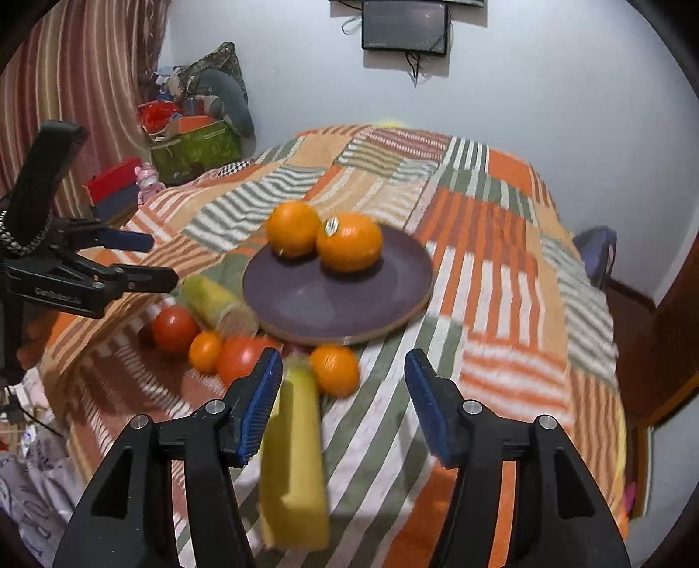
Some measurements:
Given the point at (515, 203) and the point at (421, 292), return the one closer to the camera. The point at (421, 292)
Determine whether the point at (311, 514) is positioned at a distance of less than 0.05 m from the camera. (yes/no) No
i need the depth for the point at (523, 315) 0.225 m
How far is the point at (327, 232) from where the picture was taken? 0.253 m
Give me the direct distance from the point at (523, 315) to the point at (288, 170). 0.499 m
is the point at (288, 170) closer than 0.22 m to the camera
(yes/no) No
Distance of the point at (174, 491) from the lens? 0.109 m
If you measured straight from the point at (327, 232) to the point at (311, 514) with a ruler, what would you get? 0.225 m
